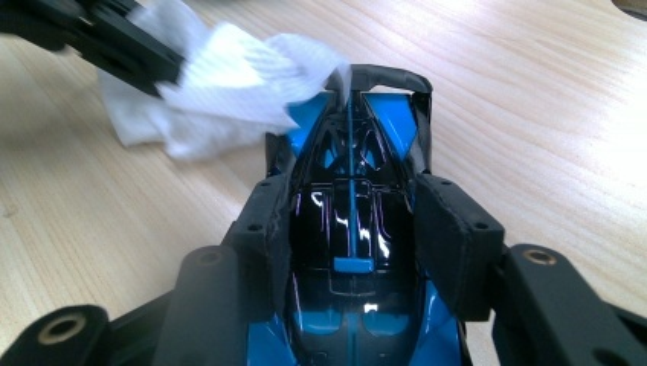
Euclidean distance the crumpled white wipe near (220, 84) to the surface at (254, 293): 92 millimeters
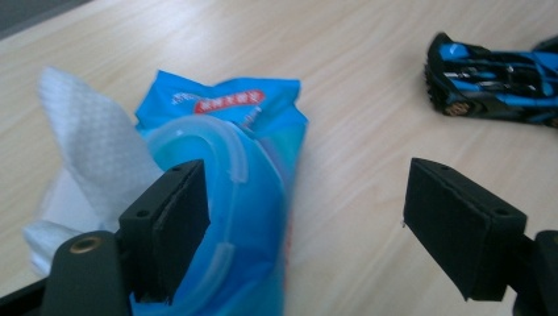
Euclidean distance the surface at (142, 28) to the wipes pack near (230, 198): 246 millimeters
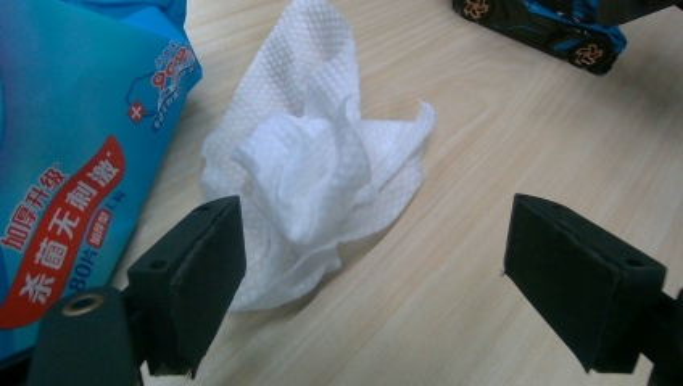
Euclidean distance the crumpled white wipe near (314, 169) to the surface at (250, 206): 43 millimeters
